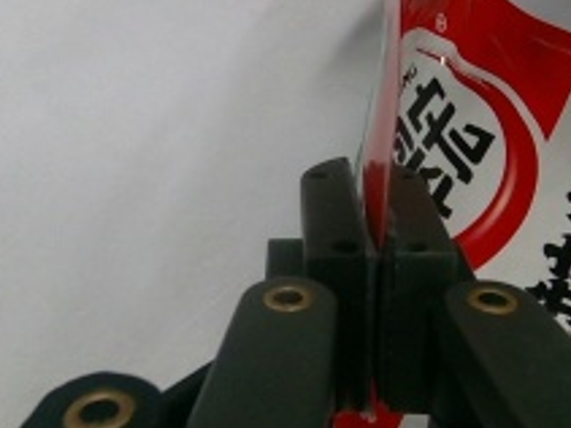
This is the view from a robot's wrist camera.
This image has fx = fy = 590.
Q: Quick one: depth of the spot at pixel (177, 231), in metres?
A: Around 0.146 metres.
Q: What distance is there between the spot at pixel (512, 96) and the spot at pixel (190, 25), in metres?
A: Around 0.101 metres.
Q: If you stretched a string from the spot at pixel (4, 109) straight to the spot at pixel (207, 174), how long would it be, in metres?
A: Around 0.061 metres.
